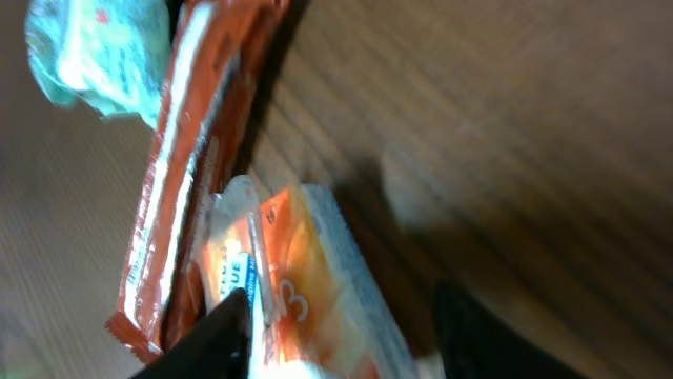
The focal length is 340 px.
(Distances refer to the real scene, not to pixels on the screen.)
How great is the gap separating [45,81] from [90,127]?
47 millimetres

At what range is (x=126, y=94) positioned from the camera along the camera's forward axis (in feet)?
0.48

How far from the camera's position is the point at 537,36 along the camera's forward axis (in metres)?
0.10

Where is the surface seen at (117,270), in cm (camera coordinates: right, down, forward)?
(-12.1, 4.6, 18.9)

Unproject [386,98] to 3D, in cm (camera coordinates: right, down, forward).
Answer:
(1.9, -3.2, 12.0)

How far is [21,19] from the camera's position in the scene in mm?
240

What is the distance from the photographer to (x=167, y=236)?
0.458 ft

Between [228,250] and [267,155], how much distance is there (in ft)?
0.14

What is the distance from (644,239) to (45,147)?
0.31 meters

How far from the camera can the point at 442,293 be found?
0.09 metres

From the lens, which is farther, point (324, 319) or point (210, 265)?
point (210, 265)

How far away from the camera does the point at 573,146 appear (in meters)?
0.10

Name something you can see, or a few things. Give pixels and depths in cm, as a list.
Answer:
- orange packet (305, 284): 9.9 cm

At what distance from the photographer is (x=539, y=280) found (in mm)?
99

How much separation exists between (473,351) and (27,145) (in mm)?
300

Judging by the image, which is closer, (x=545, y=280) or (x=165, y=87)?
(x=545, y=280)

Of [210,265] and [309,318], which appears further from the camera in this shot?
[210,265]

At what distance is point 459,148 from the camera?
0.358ft
